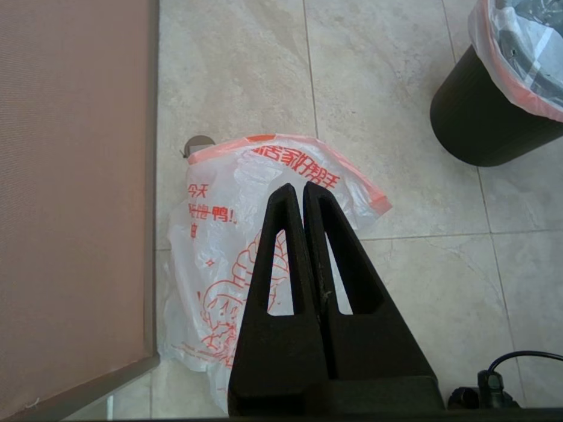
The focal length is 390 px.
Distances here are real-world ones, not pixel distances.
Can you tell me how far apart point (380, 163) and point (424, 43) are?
0.30 metres

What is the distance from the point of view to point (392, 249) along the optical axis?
70.8 centimetres

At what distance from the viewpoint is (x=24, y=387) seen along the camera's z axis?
30.7 centimetres

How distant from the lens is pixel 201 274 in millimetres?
478

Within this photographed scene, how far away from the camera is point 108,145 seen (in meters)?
0.49

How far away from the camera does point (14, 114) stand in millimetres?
315

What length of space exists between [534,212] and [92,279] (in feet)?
2.51

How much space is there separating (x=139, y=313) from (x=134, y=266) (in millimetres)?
67

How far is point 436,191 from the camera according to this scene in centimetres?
74.6

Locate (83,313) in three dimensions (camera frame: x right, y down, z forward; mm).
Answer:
(-209, 108, 401)

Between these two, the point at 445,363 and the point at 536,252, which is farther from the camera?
the point at 536,252

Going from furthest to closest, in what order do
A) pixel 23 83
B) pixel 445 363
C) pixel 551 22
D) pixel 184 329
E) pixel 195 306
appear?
pixel 445 363
pixel 551 22
pixel 184 329
pixel 195 306
pixel 23 83

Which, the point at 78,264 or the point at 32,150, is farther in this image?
the point at 78,264

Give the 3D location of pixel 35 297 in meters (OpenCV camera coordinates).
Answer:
(-0.212, 0.075, 0.326)

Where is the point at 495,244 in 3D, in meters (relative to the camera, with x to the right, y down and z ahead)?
(0.390, 0.061, 0.729)

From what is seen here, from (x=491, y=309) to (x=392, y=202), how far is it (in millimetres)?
251

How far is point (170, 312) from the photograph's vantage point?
574mm

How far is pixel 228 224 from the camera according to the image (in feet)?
1.58

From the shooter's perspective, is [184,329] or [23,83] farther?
[184,329]

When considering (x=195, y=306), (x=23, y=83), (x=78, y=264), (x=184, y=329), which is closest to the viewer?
(x=23, y=83)

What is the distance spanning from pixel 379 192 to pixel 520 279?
0.34 m

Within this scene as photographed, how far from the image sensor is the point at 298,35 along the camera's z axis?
0.81 m

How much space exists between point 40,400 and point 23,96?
10.38 inches
